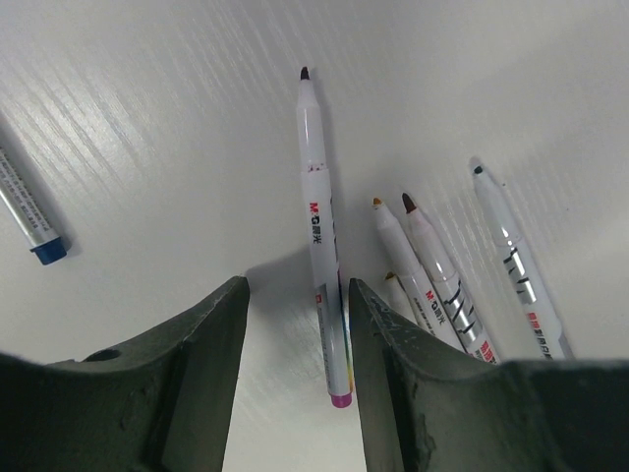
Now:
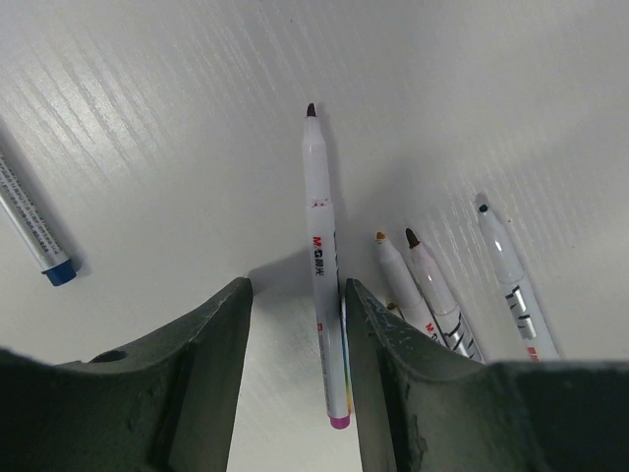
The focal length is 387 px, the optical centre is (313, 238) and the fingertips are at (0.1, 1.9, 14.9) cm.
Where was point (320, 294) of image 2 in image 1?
[318, 263]
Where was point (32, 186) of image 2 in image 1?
[21, 161]
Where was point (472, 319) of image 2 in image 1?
[471, 287]
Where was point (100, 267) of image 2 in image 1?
[91, 247]
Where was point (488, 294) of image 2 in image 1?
[486, 260]
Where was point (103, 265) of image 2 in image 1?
[95, 245]
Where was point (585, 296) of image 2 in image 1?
[580, 258]
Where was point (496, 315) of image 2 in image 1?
[495, 281]
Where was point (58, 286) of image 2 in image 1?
[47, 265]
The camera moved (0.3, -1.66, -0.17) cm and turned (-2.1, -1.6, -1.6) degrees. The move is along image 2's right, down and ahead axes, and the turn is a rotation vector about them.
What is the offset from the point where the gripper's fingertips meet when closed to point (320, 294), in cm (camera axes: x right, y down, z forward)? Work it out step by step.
Match in image 1: (318, 263)
Lens distortion: small
Without the rotation = (318, 263) rotated by (2.1, 1.6, 1.6) degrees = (328, 249)
Shift in y = 249 - 294 = -45 px
Pixels from centre = 249 - 238 = 11 px
Depth = (focal length * move down - pixels from centre * move ahead) / shift = (387 * (-1.66) - 11 * (-0.17)) / (-45) = (-642.42 - (-1.87)) / (-45) = -640.55 / (-45) = 14.2 cm
Right of the camera = (x - centre x) * depth / focal length = (320 - 313) * 14.2 / 387 = 0.3 cm
Down from the camera = (y - centre y) * depth / focal length = (294 - 238) * 14.2 / 387 = 2.1 cm
From the fingertips = (right, down, depth) - fingertips = (0.3, 2.1, 14.2) - (0.1, 1.9, 14.9) = (0.2, 0.2, -0.7) cm
Would closing now pinch that exact spot? yes
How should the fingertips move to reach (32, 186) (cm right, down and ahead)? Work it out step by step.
Match in image 1: (21, 161)
Lens distortion: small
Without the rotation = (21, 161) rotated by (2.1, 1.6, 1.6) degrees = (38, 140)
Shift in y = 140 - 186 = -46 px
Pixels from centre = 140 - 238 = -98 px
Depth = (focal length * move down - pixels from centre * move ahead) / shift = (387 * (-1.66) - (-98) * (-0.17)) / (-46) = (-642.42 - 16.66) / (-46) = -659.08 / (-46) = 14.3 cm
Right of the camera = (x - centre x) * depth / focal length = (32 - 313) * 14.3 / 387 = -10.4 cm
Down from the camera = (y - centre y) * depth / focal length = (186 - 238) * 14.3 / 387 = -1.9 cm
From the fingertips = (right, down, depth) - fingertips = (-10.4, -1.9, 14.3) - (0.1, 1.9, 14.9) = (-10.5, -3.8, -0.6) cm
Would closing now pinch that exact spot? no
